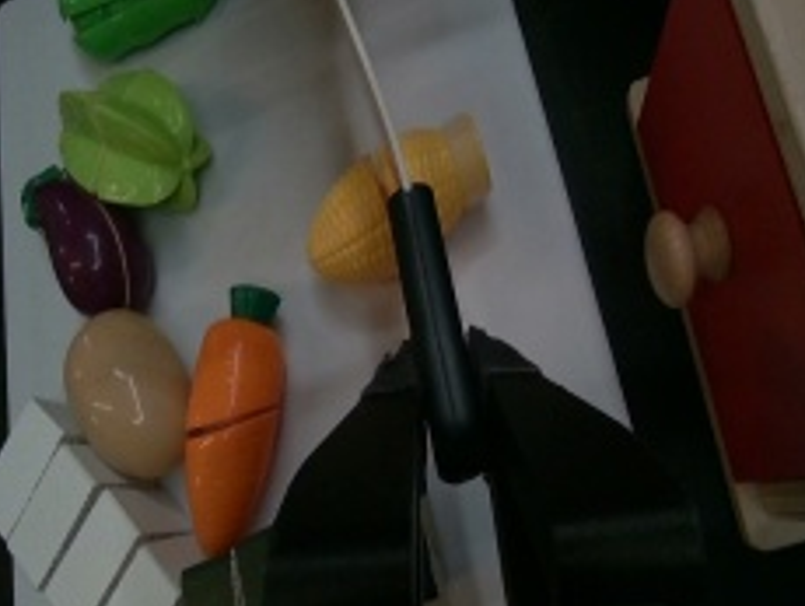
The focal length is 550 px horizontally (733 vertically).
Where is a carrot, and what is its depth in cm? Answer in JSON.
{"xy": [236, 397], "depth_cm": 20.9}
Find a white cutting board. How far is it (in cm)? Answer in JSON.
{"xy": [271, 78], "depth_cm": 26.8}
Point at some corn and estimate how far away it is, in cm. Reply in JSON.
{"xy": [351, 239], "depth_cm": 20.6}
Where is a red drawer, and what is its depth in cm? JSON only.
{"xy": [785, 404], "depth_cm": 15.4}
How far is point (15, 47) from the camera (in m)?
0.304
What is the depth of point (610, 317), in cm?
22.6
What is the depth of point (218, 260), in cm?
25.2
